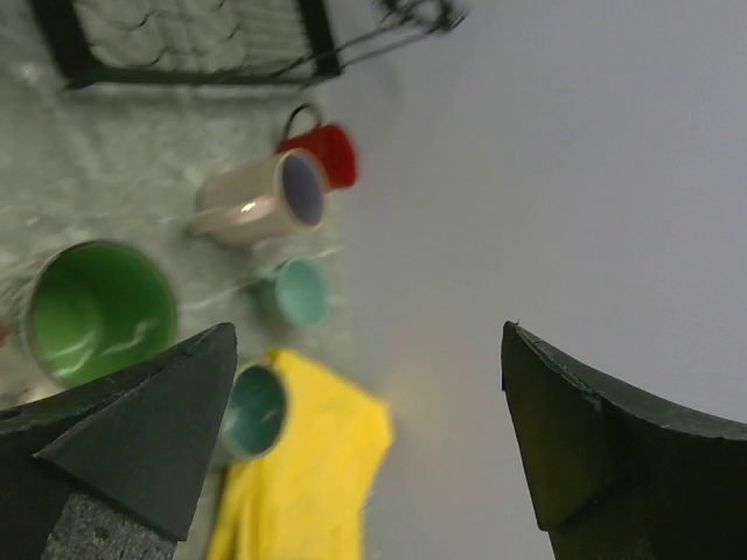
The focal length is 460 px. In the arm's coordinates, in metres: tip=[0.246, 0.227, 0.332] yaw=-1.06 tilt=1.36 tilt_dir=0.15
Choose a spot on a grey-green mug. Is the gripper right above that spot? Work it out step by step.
Grey-green mug: at (255, 408)
Going straight down, the gripper lands at: (42, 363)
Gap right in the image ≈ 0.240 m
Gap up in the image ≈ -0.024 m
Image right, in the arm's axes = (cos(yaw), sin(yaw)) = (cos(-1.06), sin(-1.06)) = (0.489, -0.872)
Image up, in the arm's axes = (-sin(yaw), cos(yaw)) = (0.872, 0.489)
Move = gap right × image right + gap up × image up = 0.240 × (0.489, -0.872) + (-0.024) × (0.872, 0.489) = (0.096, -0.221) m
Target = tip + move = (0.246, 0.227) + (0.096, -0.221) = (0.342, 0.006) m
Distance to move = √(0.096² + (-0.221)²) = 0.241 m
Lined up (within 0.02 m)? 0.241 ≥ 0.02, so no
